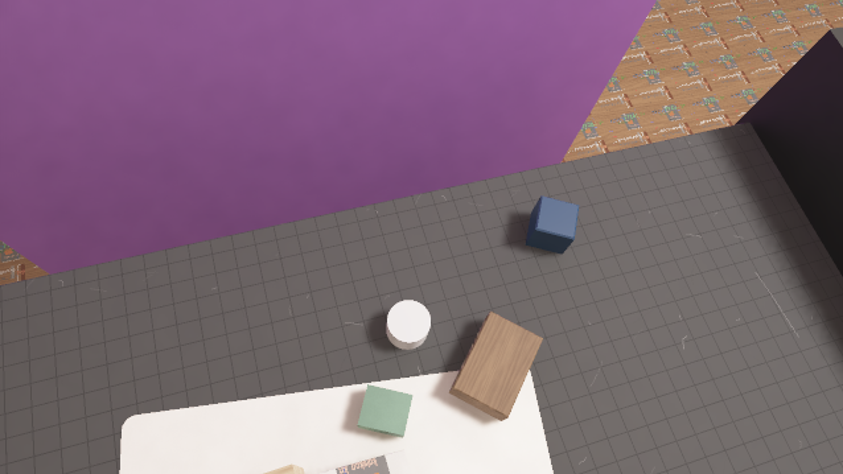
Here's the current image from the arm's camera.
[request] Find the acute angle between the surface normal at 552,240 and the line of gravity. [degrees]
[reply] 89 deg
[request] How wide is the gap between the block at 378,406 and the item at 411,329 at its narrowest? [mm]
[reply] 41 mm
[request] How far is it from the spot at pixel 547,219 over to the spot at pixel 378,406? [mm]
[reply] 230 mm
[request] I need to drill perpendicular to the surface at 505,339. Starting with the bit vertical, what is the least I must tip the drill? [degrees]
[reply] 0 deg
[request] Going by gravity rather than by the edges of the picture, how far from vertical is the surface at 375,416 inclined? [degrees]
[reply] 90 deg
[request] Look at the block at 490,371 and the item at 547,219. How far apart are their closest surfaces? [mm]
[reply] 89 mm
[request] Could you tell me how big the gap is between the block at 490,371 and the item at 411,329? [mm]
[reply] 40 mm
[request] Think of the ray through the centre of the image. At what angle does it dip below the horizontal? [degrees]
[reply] 64 deg
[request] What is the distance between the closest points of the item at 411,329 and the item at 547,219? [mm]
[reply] 127 mm
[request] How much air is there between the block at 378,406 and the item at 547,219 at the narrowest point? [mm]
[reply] 188 mm
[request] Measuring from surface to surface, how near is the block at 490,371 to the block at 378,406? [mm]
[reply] 33 mm
